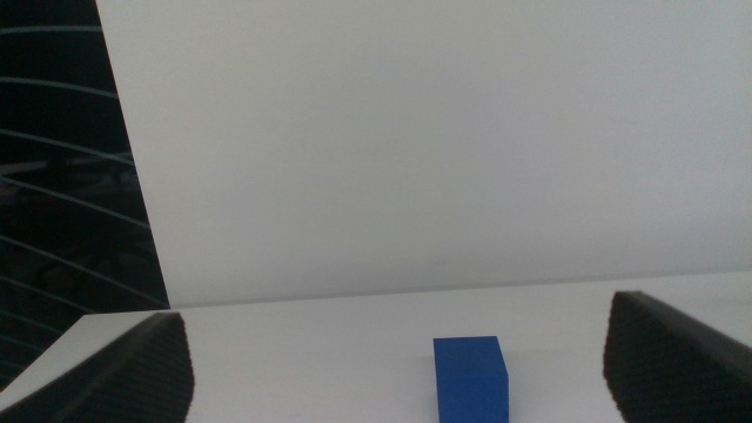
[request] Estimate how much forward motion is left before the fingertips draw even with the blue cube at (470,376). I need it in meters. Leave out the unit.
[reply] 0.199
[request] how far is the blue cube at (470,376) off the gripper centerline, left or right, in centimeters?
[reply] right: 6.1
